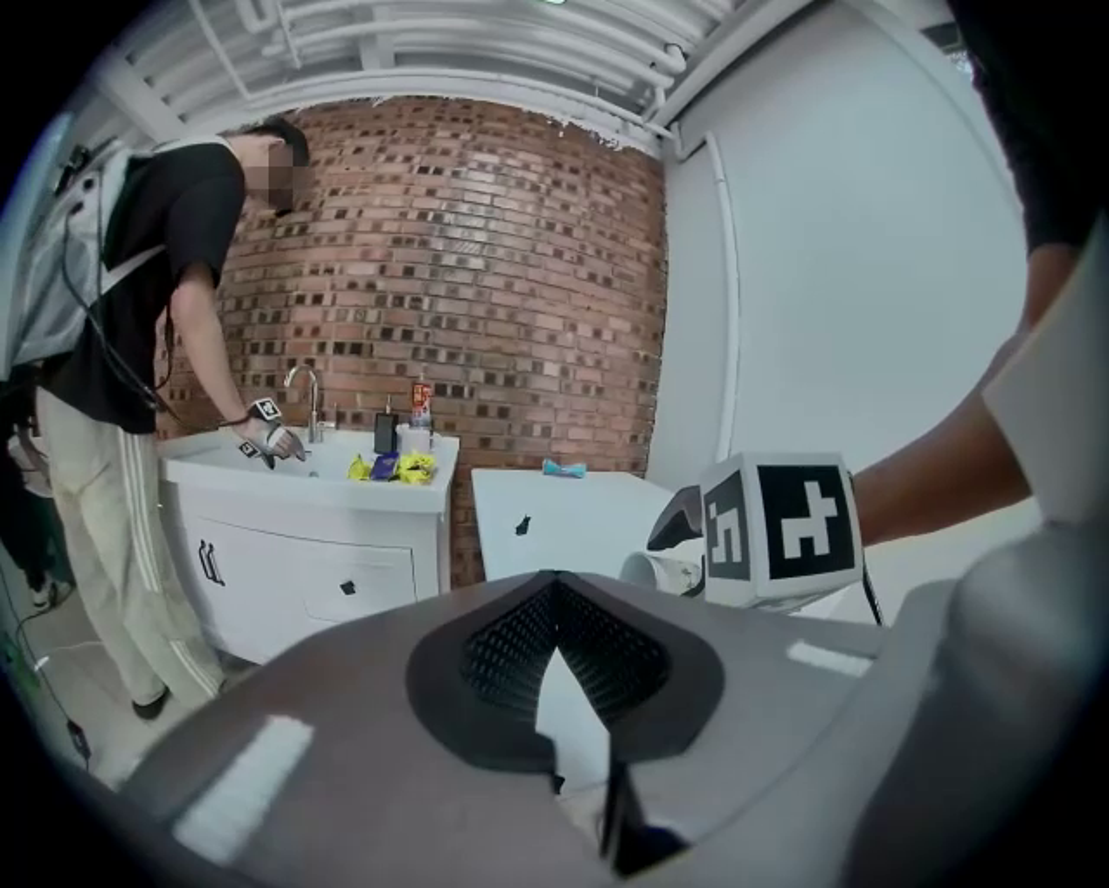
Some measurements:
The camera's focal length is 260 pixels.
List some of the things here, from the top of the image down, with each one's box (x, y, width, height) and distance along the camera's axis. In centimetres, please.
- chrome faucet: [284, 364, 52, 80]; 70.3 cm
- red bottle: [411, 373, 20, 57]; 78.5 cm
- blue packet: [369, 453, 31, 29]; 52.1 cm
- yellow packet: [397, 453, 38, 31]; 52.8 cm
- yellow packet: [347, 454, 24, 26]; 49.3 cm

